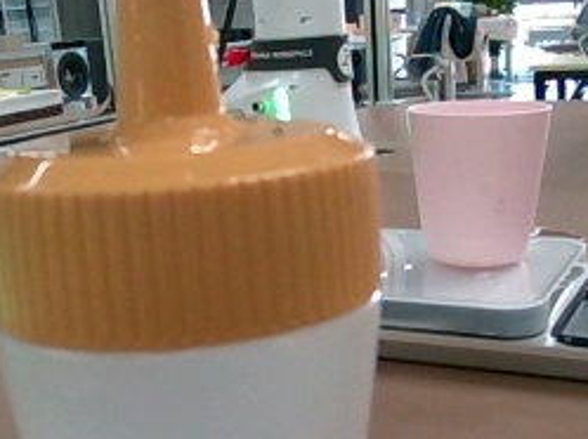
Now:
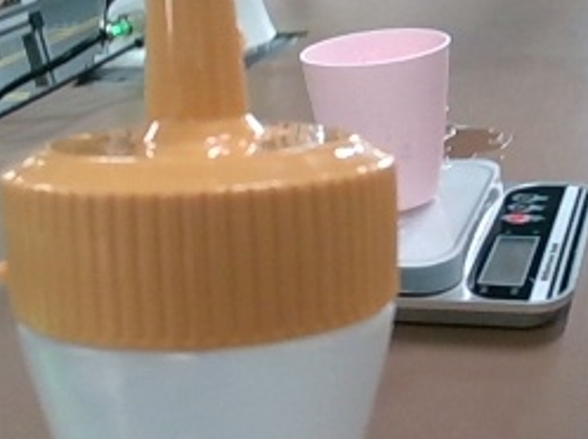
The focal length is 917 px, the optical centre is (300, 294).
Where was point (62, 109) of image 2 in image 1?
hidden
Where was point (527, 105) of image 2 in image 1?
out of view
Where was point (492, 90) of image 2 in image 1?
[574, 204]
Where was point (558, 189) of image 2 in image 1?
out of view
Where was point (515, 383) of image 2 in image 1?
out of view
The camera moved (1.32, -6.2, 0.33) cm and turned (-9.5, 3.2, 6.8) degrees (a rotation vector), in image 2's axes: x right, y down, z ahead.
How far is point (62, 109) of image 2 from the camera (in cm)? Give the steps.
In image 1: hidden, so can't triangulate
Depth by eye ≈ 96.7 cm
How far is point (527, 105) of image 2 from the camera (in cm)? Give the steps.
In image 1: out of view, so can't triangulate
Depth by eye ≈ 74.7 cm
